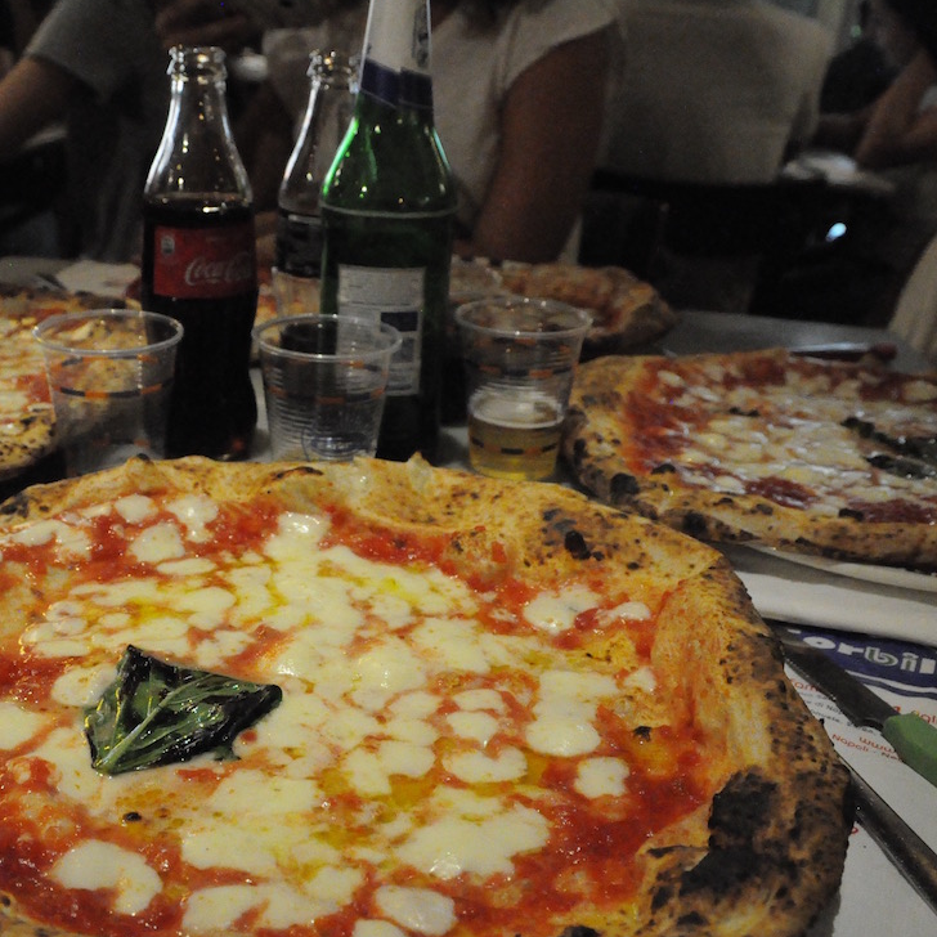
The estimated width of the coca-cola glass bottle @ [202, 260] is 58 millimetres.
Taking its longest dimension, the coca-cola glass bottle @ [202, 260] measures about 216 millimetres.
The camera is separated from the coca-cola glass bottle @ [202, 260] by 661 millimetres.
